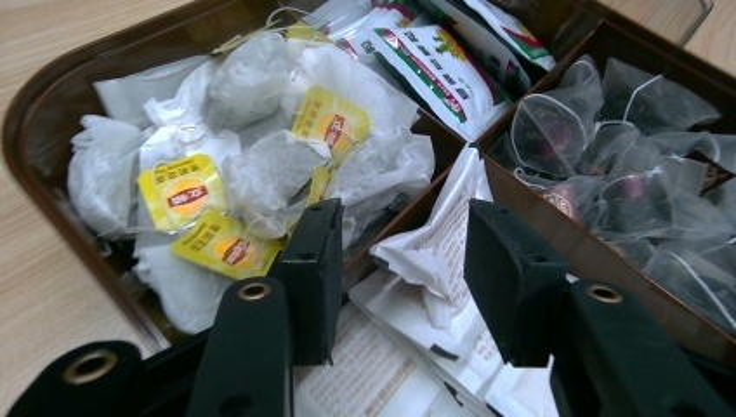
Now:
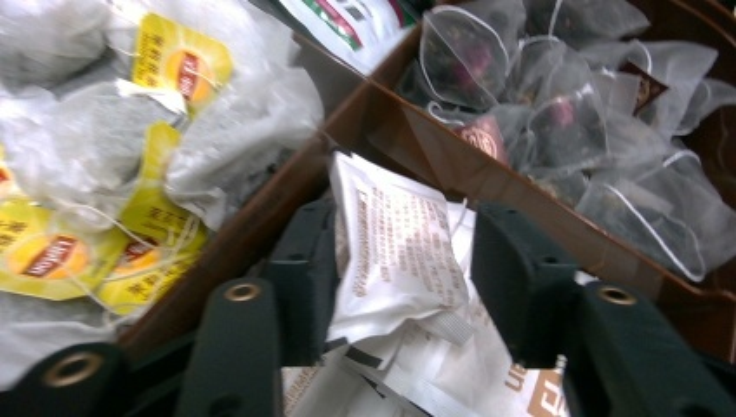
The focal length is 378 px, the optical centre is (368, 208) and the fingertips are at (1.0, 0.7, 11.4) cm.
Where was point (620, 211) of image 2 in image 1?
[684, 277]
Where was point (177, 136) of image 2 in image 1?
[328, 175]
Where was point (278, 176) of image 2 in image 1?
[401, 215]
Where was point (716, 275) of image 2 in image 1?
out of view
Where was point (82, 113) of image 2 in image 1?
[268, 153]
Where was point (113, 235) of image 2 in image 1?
[279, 242]
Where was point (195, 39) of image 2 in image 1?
[345, 106]
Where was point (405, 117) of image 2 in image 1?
[496, 177]
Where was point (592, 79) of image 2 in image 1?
[662, 161]
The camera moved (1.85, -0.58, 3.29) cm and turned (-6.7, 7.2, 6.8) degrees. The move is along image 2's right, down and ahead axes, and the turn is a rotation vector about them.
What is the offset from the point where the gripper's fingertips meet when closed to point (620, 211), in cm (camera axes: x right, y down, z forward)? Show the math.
Match in image 1: (684, 277)
Lens distortion: small
With the camera's turn undone = (684, 277) rotated by (6.7, -7.2, -6.8) degrees = (611, 197)
Disparity in y = 197 − 211 = -14 px
Pixels from centre = 197 − 208 = -11 px
Depth = (focal length × move down − pixels from centre × move ahead) / disparity = (378 × (-0.58) − (-11) × 3.29) / (-14) = (-219.24 − (-36.19)) / (-14) = -183.05 / (-14) = 13.1 cm
Right of the camera = (x − centre x) × depth / focal length = (620 − 368) × 13.1 / 378 = 8.7 cm
Down from the camera = (y − centre y) × depth / focal length = (211 − 208) × 13.1 / 378 = 0.1 cm
From the fingertips = (right, down, depth) − fingertips = (8.7, 0.1, 13.1) − (1.0, 0.7, 11.4) = (7.7, -0.6, 1.7) cm
Between the fingers? no
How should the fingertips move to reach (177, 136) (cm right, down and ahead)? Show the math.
Match in image 1: (328, 175)
Lens distortion: small
With the camera's turn undone = (328, 175) rotated by (6.7, -7.2, -6.8) degrees = (272, 137)
Disparity in x = 272 − 177 = 95 px
Pixels from centre = 272 − 368 = -96 px
Depth = (focal length × move right − pixels from centre × move ahead) / disparity = (378 × 1.85 − (-96) × 3.29) / 95 = (699.3 − (-315.84)) / 95 = 1015.14 / 95 = 10.7 cm
Right of the camera = (x − centre x) × depth / focal length = (177 − 368) × 10.7 / 378 = -5.4 cm
Down from the camera = (y − centre y) × depth / focal length = (136 − 208) × 10.7 / 378 = -2.0 cm
From the fingertips = (right, down, depth) − fingertips = (-5.4, -2.0, 10.7) − (1.0, 0.7, 11.4) = (-6.4, -2.7, -0.7) cm
Between the fingers? no
